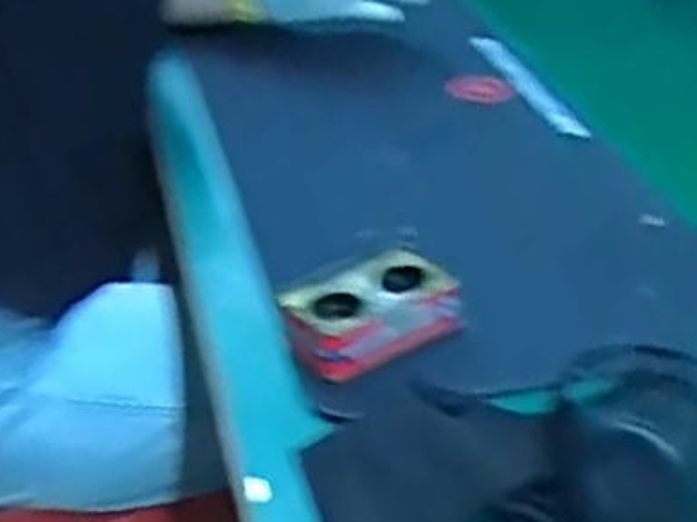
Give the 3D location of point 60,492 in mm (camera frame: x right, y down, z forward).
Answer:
(-232, 187, 920)

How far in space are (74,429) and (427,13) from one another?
52.1 centimetres

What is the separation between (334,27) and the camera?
1.114 m

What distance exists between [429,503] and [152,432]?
1.234 ft

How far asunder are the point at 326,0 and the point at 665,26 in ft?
2.886

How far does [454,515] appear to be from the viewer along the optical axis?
0.538 meters

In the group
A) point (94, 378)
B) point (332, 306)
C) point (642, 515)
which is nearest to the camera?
point (642, 515)

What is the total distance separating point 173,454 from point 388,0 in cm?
48.0

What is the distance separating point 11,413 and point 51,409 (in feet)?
0.095

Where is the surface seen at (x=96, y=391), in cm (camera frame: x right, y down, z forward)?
(-19.2, 10.0, 87.3)

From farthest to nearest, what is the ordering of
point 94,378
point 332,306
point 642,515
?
point 94,378 → point 332,306 → point 642,515

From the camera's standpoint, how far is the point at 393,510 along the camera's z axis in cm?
53.8

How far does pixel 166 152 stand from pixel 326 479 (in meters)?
0.415

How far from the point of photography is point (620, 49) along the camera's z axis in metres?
1.801

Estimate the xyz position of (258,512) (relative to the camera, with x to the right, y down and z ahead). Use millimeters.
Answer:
(-45, 125, 565)

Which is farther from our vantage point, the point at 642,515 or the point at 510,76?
the point at 510,76

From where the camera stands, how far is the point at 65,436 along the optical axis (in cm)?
87.1

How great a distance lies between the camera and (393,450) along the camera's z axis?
561 mm

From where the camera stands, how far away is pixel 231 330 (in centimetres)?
78.6

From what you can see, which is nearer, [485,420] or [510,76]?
[485,420]

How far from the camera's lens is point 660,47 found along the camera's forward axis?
176.3cm

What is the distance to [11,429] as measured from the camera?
2.854ft
